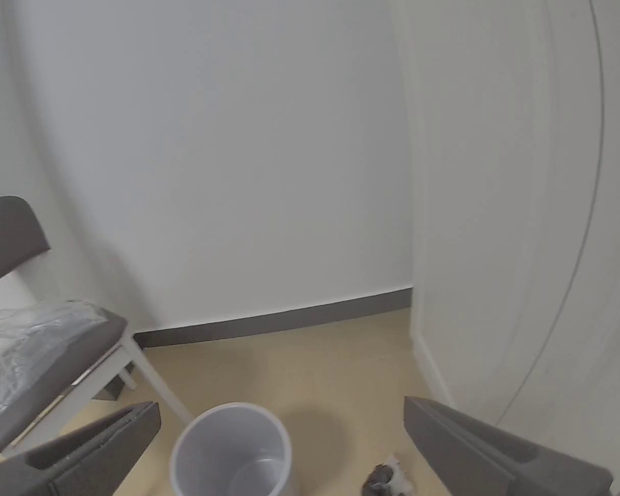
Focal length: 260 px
As seen in the photo, which lies farther from the camera: the point at column 209, row 213 or the point at column 519, row 229? Return JSON.
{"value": "point at column 209, row 213"}
What distance is the point at column 125, row 248 from the camera at? Measure in centimetres. Return JSON.
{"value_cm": 77.8}
Is the point at column 336, row 176 or the point at column 366, row 309 the nearer one? Return JSON.
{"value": "point at column 336, row 176"}
how far away is the point at column 336, row 176 from the point at column 519, row 229
Measure in centimetres. Return JSON.
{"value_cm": 53.9}
Tell me how far into the scene the point at column 220, row 131 sits, measured from the camera. Measure in centimetres. Return JSON.
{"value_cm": 66.1}
Now find how far the point at column 334, row 198 is from the point at column 209, row 213. Measure in centimetres. Return JSON.
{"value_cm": 37.3}
distance camera the point at column 334, row 198
Measure in centimetres. Return JSON.
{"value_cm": 77.3}
